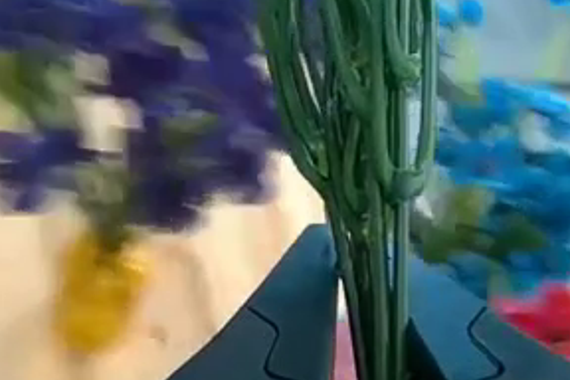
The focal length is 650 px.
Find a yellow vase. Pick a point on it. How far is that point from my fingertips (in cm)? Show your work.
Where the fingertips would meet: pixel (355, 260), depth ≈ 10.9 cm
Yellow vase: pixel (101, 276), depth ≈ 44.3 cm
Ahead = object depth - fingertip depth = 44.3 - 10.9 = 33.4 cm
Right of the fingertips ≈ -14.2 cm
Down from the fingertips ≈ 6.8 cm
Distance = √(ahead² + right² + down²) = √(33.4² + (-14.2)² + 6.8²) = 36.9 cm
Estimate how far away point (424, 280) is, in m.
0.083
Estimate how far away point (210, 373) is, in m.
0.061
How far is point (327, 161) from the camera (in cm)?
9.1
